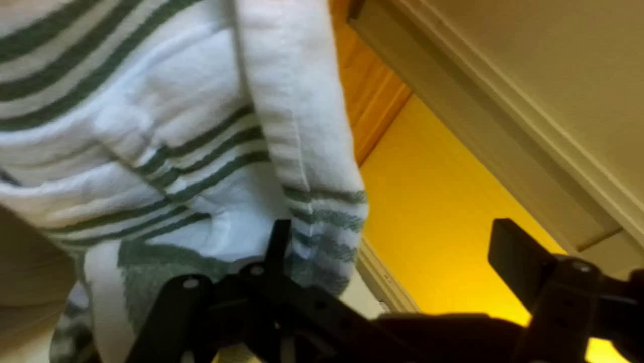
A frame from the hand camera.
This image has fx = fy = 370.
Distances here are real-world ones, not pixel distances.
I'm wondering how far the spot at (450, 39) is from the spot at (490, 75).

20 cm

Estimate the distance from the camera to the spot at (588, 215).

116 cm

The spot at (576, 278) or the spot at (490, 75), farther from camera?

the spot at (490, 75)

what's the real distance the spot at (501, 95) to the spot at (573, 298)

131 cm

